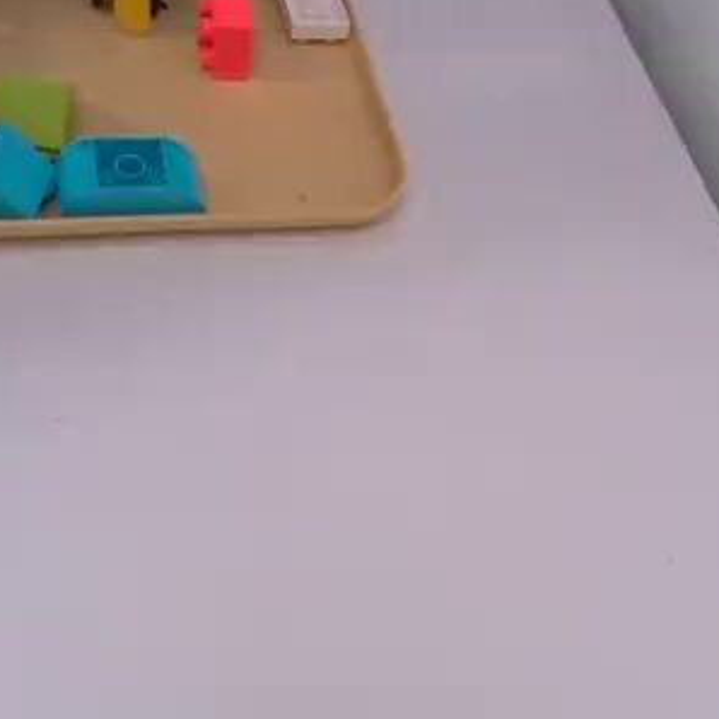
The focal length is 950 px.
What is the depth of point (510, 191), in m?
0.486
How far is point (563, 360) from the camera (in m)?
0.438
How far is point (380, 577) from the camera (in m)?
0.366
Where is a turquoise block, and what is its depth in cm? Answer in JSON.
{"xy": [109, 174], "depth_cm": 41.2}
